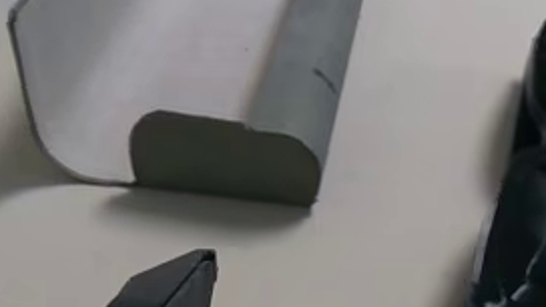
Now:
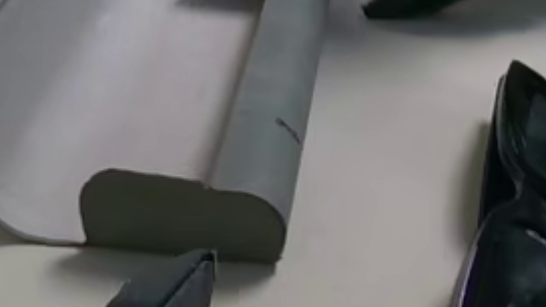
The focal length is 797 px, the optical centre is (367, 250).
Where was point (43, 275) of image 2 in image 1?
[94, 214]
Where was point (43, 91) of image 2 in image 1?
[97, 44]
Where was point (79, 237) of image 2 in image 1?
[128, 177]
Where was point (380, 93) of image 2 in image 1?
[416, 52]
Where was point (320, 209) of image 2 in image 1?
[355, 157]
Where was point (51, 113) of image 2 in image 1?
[104, 65]
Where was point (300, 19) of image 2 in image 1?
out of view
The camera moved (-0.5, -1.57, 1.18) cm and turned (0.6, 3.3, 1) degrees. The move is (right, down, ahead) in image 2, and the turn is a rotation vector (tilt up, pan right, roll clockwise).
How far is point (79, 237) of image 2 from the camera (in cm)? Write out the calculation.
Same point in image 1: (128, 177)
Lens distortion: small
With the camera's turn undone = (128, 177) rotated by (-0.6, -3.3, -1) degrees = (76, 189)
Shift in y = 189 - 237 = -48 px
Pixels from centre = 189 - 250 = -61 px
Depth = (focal length * move down - pixels from centre * move ahead) / shift = (797 * (-1.57) - (-61) * 1.18) / (-48) = (-1251.29 - (-71.98)) / (-48) = -1179.31 / (-48) = 24.6 cm
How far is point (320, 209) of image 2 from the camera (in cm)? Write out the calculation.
Same point in image 1: (355, 157)
Lens distortion: small
With the camera's turn undone = (355, 157) rotated by (-0.6, -3.3, -1) degrees = (307, 166)
Shift in y = 166 - 209 = -43 px
Pixels from centre = 166 - 250 = -84 px
Depth = (focal length * move down - pixels from centre * move ahead) / shift = (797 * (-1.57) - (-84) * 1.18) / (-43) = (-1251.29 - (-99.12)) / (-43) = -1152.17 / (-43) = 26.8 cm
